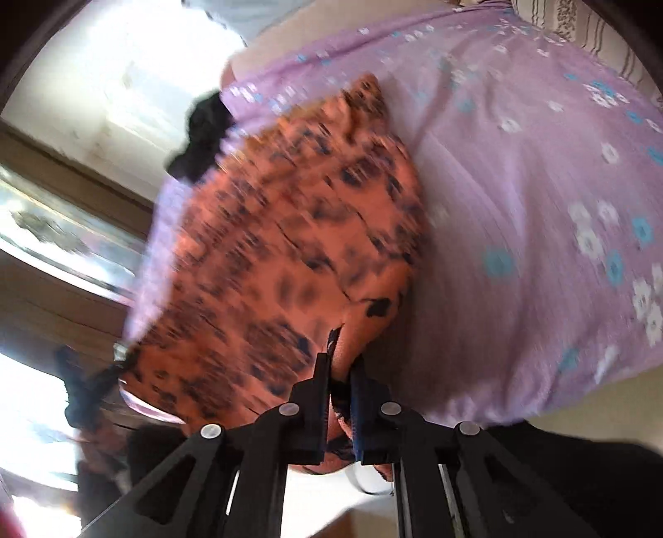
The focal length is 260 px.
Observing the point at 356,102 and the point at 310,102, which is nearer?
the point at 356,102

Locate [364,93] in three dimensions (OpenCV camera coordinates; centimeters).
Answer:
(3.8, -26.9, 26.7)

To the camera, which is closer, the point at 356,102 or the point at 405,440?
the point at 405,440

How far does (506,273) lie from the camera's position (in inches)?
5.39

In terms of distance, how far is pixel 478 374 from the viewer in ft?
0.421

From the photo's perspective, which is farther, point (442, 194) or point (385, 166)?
point (385, 166)

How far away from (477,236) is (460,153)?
0.287 ft

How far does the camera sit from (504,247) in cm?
14.2

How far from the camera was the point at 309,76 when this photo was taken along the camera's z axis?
443mm

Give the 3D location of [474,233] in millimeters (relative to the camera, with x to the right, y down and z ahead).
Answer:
(98, -41, 157)

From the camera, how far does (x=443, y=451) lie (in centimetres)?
6.1

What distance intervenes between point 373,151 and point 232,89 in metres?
0.604

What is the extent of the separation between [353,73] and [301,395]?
0.522m

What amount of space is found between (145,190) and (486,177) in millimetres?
1547

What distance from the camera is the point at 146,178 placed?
1.020 metres

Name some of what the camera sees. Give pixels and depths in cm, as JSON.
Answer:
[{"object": "black garment", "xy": [203, 136], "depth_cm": 57.9}, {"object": "purple flowered bedsheet", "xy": [518, 186], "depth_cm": 14.5}]

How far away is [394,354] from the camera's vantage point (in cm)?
16.2

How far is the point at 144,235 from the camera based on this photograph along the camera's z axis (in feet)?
3.417
